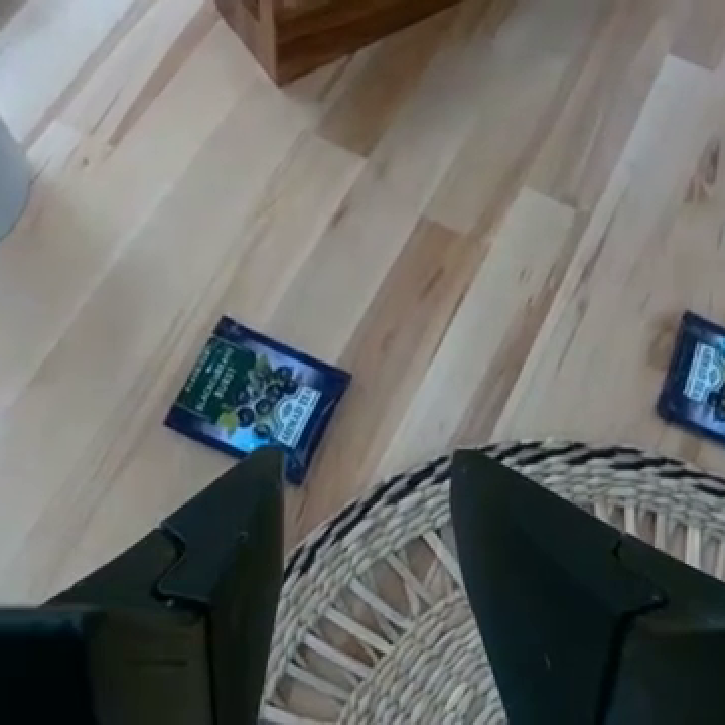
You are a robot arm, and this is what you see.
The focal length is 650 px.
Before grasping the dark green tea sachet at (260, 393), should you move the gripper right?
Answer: no
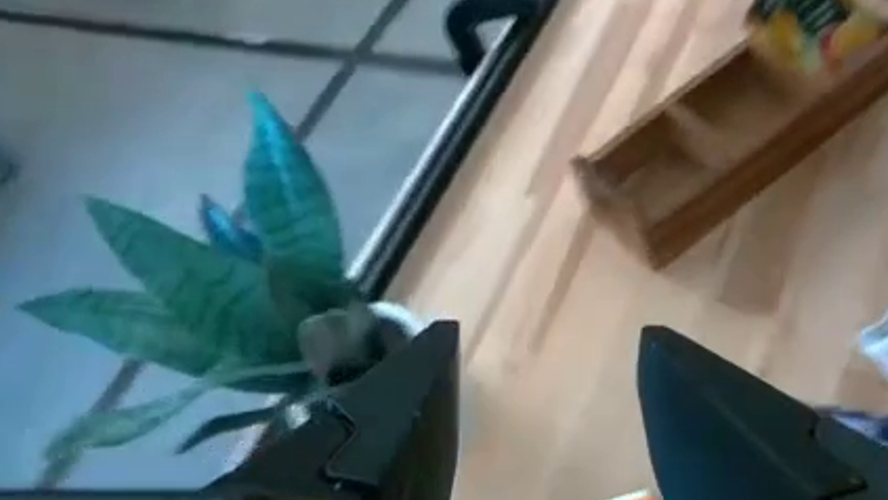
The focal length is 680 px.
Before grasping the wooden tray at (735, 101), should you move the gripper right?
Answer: yes
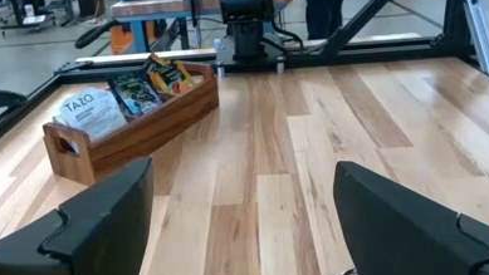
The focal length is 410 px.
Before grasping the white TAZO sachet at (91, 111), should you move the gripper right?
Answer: no
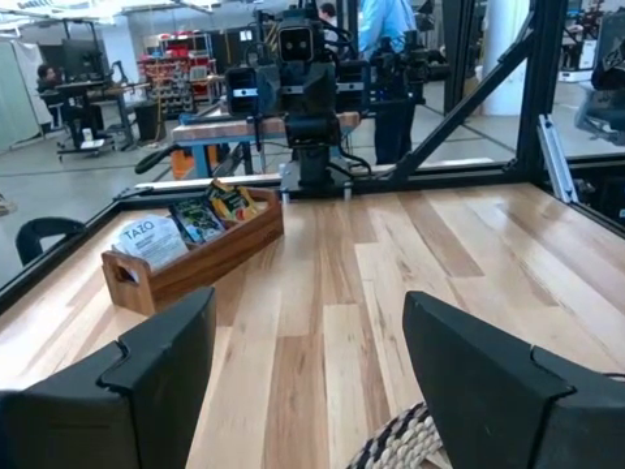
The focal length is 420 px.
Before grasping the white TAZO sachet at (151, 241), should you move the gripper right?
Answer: no
